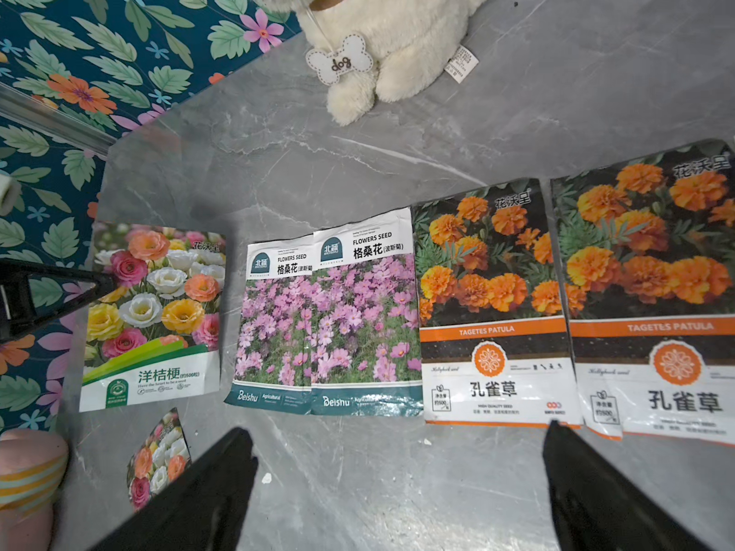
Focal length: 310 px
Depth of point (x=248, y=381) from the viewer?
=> 350 mm
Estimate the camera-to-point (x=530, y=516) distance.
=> 204 mm
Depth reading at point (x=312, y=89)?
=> 395 mm
